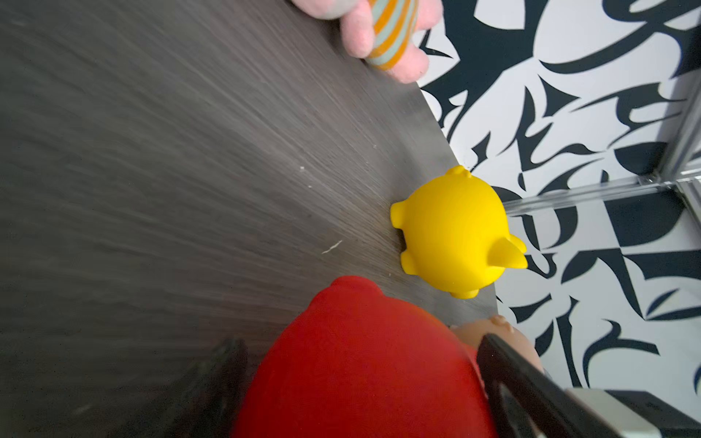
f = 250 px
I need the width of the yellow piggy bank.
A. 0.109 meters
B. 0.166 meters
A. 0.109 meters
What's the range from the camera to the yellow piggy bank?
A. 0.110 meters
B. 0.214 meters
B. 0.214 meters
